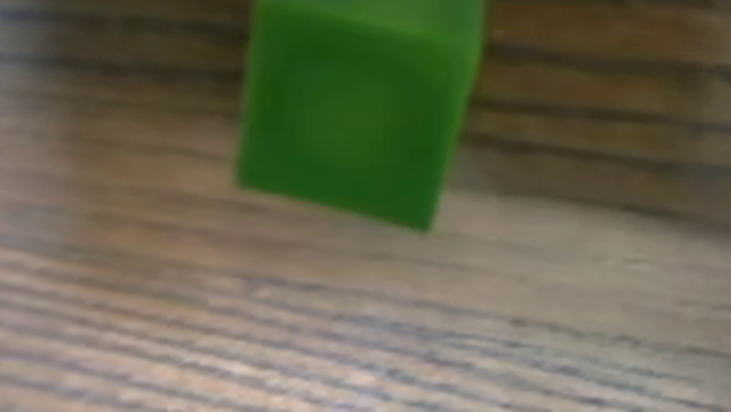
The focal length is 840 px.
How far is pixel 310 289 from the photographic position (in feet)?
0.476

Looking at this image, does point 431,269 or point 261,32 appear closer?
point 261,32

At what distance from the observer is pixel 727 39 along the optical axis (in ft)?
0.374

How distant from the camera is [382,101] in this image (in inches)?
3.85

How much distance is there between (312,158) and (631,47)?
48 millimetres

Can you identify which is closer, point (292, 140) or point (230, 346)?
point (292, 140)

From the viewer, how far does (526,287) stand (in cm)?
13.9

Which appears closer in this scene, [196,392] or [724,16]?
[724,16]

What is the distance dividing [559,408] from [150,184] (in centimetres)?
8.1

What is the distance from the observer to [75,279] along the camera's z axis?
152 millimetres

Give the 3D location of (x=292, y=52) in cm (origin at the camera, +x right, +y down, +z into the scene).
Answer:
(-0.9, -1.8, 9.7)

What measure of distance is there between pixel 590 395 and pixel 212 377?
68 millimetres

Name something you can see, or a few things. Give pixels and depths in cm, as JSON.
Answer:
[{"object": "green cube", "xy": [364, 88], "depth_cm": 9.7}]

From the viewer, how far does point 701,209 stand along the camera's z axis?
127 mm

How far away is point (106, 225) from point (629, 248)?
0.285 feet

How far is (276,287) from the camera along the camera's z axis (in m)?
0.146

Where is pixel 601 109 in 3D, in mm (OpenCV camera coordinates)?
(34, -14, 122)

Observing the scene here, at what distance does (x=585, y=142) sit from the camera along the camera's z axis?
12.5cm
